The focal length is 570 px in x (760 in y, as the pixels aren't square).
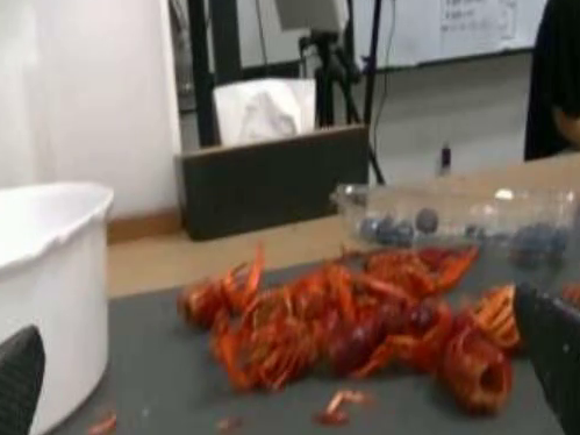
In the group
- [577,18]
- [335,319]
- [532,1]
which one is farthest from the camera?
[532,1]

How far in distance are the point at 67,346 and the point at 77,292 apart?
24 mm

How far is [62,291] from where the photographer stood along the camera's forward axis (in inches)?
12.11

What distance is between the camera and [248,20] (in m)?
2.679

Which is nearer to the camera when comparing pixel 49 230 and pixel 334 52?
pixel 49 230

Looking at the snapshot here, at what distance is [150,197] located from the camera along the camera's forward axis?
723 mm

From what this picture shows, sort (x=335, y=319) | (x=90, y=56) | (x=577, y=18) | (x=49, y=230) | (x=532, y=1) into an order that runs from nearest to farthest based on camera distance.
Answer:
(x=335, y=319) → (x=49, y=230) → (x=90, y=56) → (x=577, y=18) → (x=532, y=1)

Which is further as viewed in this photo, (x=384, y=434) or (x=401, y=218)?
(x=401, y=218)

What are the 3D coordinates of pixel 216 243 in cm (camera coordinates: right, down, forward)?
(-8.6, 2.3, 65.0)

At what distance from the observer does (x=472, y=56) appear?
9.184 feet

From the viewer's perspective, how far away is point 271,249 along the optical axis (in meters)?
0.612

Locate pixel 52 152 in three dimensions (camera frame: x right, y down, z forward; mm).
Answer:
(-304, -62, 701)

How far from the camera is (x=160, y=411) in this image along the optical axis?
13.20 inches

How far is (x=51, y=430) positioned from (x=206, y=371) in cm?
10.4

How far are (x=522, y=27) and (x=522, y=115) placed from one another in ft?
1.400

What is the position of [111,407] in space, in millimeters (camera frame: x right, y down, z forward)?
(-114, 91, 343)

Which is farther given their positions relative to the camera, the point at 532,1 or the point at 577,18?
the point at 532,1

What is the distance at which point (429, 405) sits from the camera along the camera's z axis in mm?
319

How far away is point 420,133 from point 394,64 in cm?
43.1

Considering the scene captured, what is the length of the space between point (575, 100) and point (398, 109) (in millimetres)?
1160

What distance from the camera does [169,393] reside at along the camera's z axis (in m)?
0.351

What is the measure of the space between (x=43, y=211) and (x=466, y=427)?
0.339m

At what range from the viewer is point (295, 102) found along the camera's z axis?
732 millimetres
